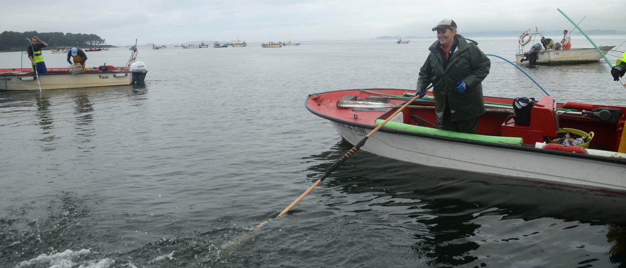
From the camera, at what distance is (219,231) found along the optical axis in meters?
6.12

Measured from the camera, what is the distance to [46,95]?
67.4 feet

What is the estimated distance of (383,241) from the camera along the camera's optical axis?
18.9 ft

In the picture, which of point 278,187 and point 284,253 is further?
point 278,187

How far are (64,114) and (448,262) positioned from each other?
576 inches

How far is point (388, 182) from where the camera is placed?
26.0 feet

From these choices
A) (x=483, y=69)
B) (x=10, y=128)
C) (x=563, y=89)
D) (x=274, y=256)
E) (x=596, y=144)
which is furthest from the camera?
(x=563, y=89)

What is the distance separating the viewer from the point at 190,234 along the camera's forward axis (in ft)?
19.8

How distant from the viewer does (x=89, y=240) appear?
5.95 m

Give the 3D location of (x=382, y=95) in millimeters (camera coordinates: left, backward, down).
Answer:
(-1652, -10836, -916)

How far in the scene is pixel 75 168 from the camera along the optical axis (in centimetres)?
909

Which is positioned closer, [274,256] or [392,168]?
[274,256]

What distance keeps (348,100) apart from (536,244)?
5.74 meters

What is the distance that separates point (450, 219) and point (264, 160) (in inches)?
171

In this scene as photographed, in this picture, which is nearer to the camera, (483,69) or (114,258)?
(114,258)

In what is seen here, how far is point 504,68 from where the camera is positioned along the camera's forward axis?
104ft

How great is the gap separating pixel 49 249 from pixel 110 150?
17.0ft

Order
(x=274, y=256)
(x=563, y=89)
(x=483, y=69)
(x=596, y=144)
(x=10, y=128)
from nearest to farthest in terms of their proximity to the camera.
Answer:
(x=274, y=256)
(x=483, y=69)
(x=596, y=144)
(x=10, y=128)
(x=563, y=89)

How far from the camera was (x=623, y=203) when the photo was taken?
21.0 feet

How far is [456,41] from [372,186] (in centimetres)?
277

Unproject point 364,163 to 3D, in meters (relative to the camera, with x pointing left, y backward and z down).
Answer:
(-1.02, -8.96, 0.57)

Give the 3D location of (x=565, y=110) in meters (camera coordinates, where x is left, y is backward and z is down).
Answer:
(-4.49, -8.09, -0.42)

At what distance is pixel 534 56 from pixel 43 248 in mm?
29930
